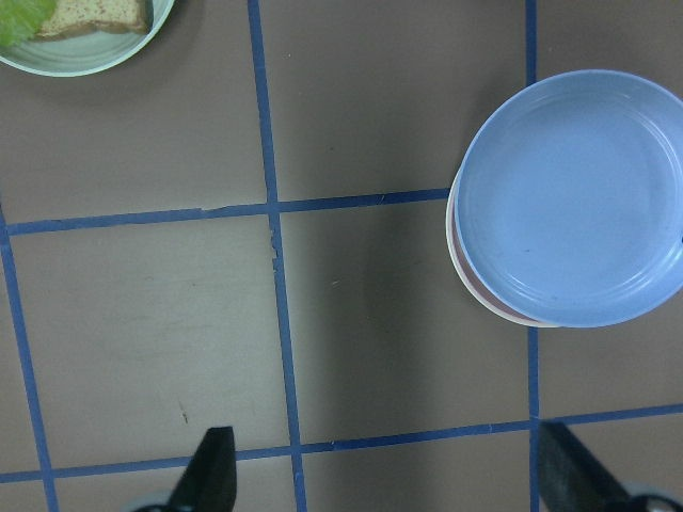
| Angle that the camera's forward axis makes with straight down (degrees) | 12 |
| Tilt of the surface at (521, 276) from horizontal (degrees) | 7 |
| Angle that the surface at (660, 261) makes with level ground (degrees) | 43 |
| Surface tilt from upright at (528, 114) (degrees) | 68 |
